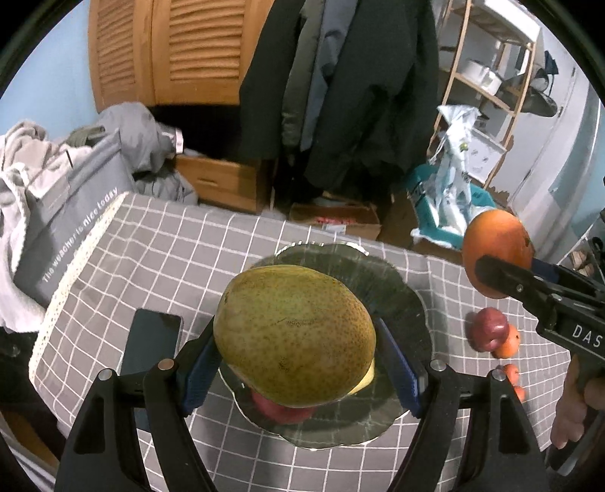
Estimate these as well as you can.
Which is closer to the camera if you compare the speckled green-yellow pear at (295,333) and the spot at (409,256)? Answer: The speckled green-yellow pear at (295,333).
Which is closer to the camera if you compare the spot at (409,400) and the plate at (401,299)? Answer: The spot at (409,400).
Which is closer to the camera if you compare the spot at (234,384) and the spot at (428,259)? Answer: The spot at (234,384).
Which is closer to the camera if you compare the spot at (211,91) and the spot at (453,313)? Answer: The spot at (453,313).
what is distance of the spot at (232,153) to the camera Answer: 74.0 centimetres.
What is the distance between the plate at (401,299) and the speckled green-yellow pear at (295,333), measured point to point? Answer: 23.5 centimetres.
